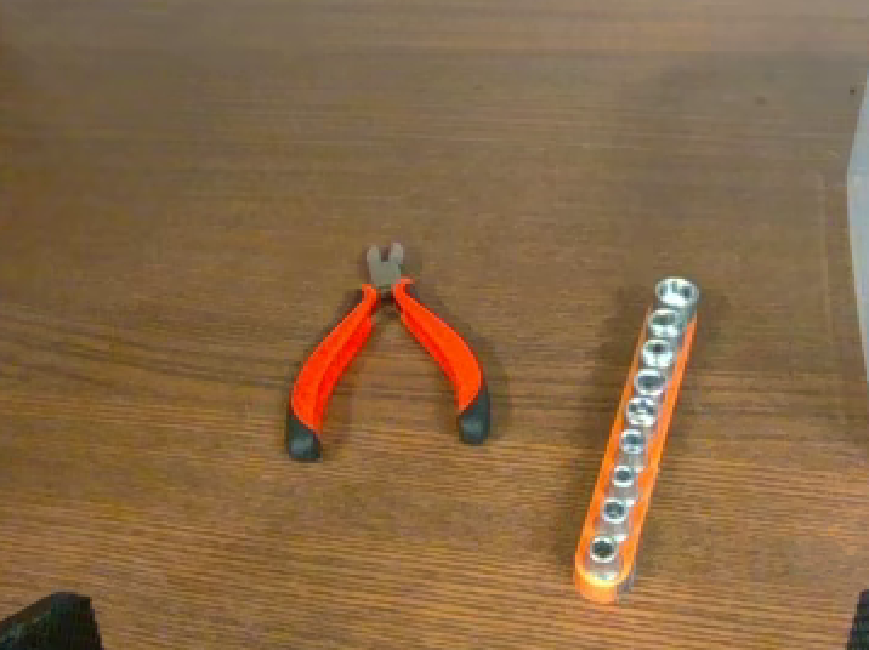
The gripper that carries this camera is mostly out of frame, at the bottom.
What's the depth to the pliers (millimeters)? 321 mm.
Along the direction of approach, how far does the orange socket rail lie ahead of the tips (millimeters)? 135 mm.
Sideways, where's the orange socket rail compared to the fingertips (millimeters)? Right: 47 mm.
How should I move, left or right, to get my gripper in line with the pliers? Left.
